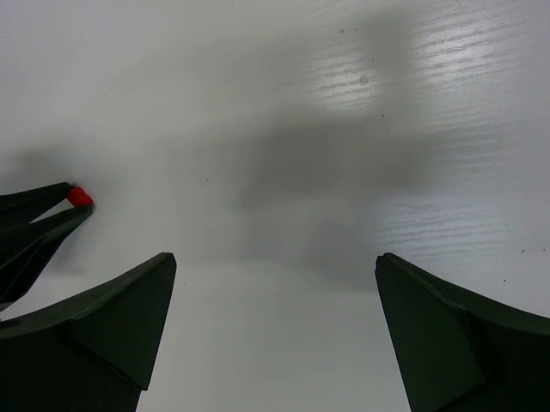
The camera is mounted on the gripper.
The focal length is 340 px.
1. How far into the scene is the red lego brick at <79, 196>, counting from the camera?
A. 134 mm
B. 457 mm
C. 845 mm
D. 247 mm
D
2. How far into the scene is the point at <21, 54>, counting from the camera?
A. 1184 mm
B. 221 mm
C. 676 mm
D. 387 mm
B
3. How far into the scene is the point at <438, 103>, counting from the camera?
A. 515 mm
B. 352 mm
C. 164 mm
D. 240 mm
C
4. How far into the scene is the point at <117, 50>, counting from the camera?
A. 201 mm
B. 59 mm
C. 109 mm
A
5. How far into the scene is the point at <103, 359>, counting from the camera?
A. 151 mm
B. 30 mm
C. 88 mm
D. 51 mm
C
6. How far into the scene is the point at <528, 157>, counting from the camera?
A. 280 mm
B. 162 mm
B
